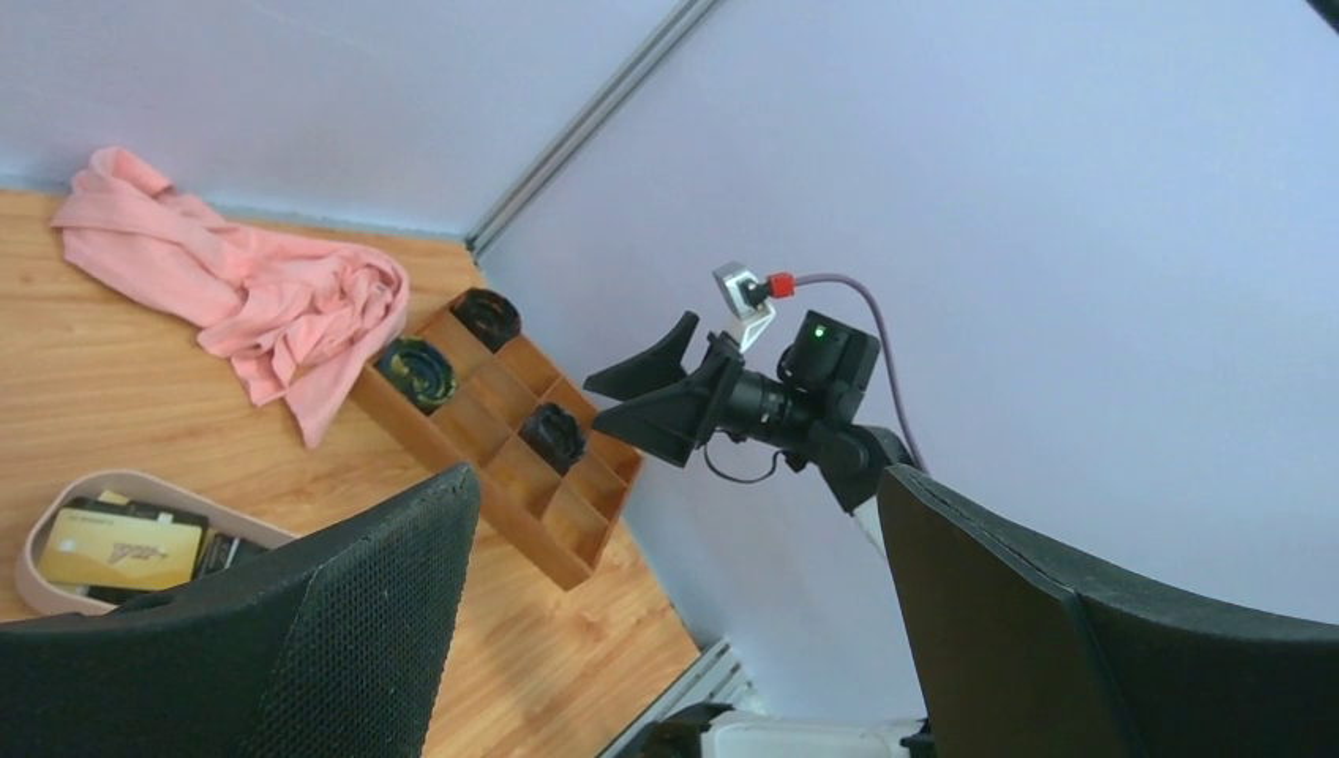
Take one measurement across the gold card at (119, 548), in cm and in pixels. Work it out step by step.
Actual size ~ 5.0 cm
Edges: (114, 585), (124, 517)
Size in pixels = sqrt((124 - 114)**2 + (585 - 517)**2) = 69 px
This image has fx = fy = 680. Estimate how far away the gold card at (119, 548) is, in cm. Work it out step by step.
Distance = focal length * actual size / size in pixels = 680 * 5.0 / 69 = 49.3 cm
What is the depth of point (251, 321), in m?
0.660
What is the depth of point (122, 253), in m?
0.598
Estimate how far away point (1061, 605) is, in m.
0.077
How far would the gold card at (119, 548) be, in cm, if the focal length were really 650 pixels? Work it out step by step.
Distance = focal length * actual size / size in pixels = 650 * 5.0 / 69 = 47.1 cm
